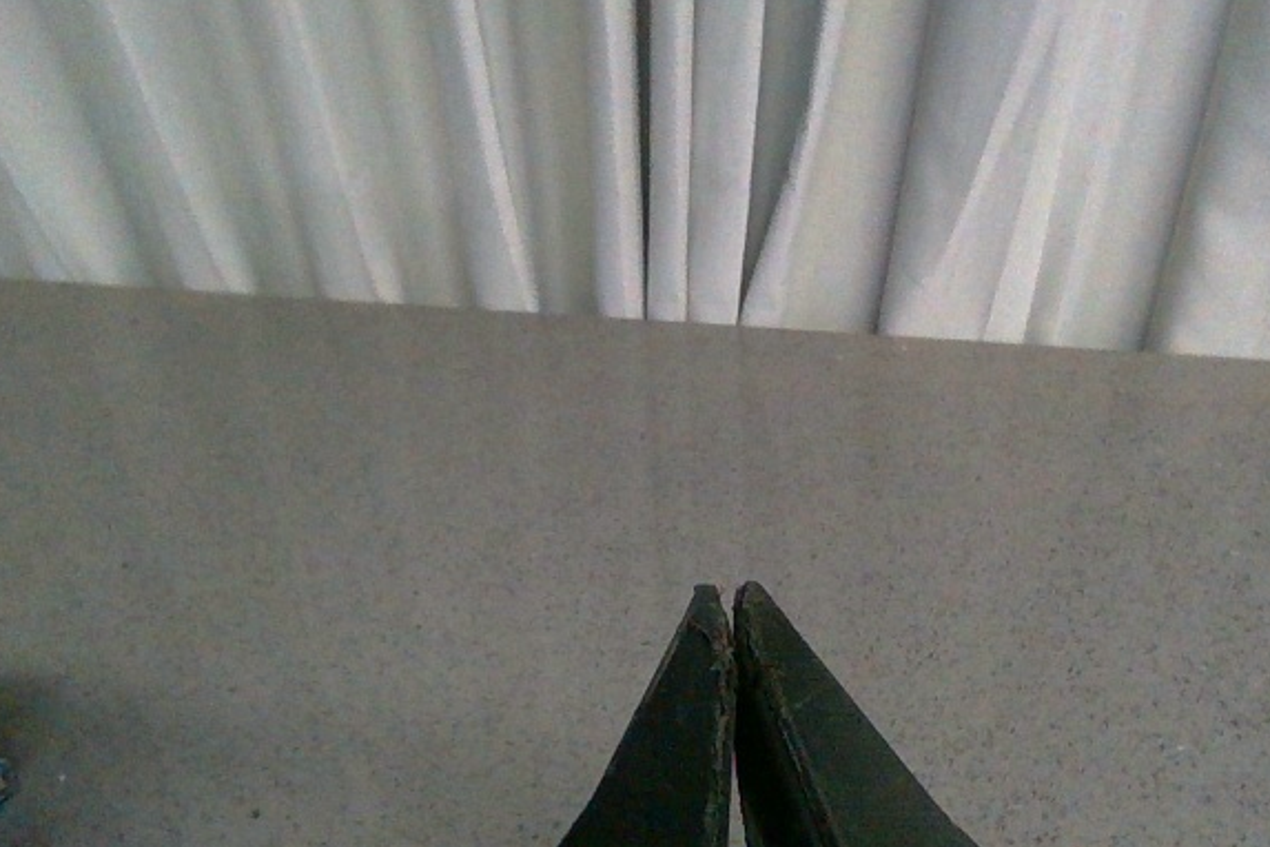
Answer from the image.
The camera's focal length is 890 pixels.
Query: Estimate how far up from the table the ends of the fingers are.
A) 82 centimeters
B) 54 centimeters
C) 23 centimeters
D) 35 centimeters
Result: C) 23 centimeters
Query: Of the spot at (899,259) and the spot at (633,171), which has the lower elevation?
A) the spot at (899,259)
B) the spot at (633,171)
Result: A) the spot at (899,259)
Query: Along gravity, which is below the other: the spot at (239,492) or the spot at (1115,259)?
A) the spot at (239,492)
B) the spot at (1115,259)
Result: A) the spot at (239,492)
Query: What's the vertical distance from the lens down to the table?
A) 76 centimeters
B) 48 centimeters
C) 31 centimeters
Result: C) 31 centimeters
